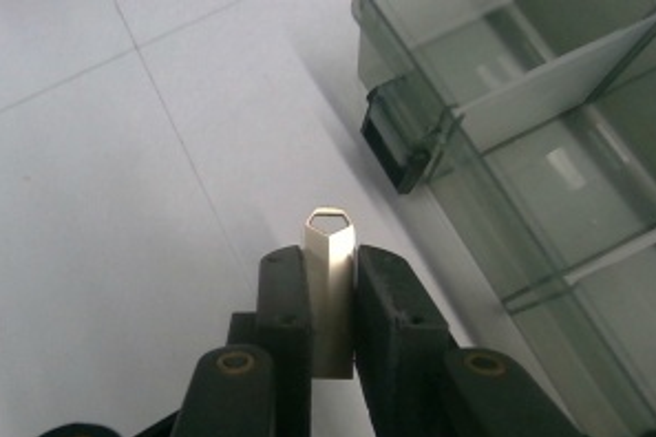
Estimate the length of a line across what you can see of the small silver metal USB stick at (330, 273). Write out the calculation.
Actual size ≈ 3.3 cm
Endpoints: (330, 208), (330, 378)
Size in the image = 378 − 208 = 170 px
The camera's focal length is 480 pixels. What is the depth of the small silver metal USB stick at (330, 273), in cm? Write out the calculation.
Depth = focal length × actual size ÷ size in the image = 480 × 3.3 ÷ 170 = 9.3 cm
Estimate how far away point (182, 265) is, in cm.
16.0
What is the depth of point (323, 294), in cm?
9.3
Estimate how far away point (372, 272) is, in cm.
8.4
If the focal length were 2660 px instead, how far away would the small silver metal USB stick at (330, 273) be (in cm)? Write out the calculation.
Depth = focal length × actual size ÷ size in the image = 2660 × 3.3 ÷ 170 = 51.6 cm
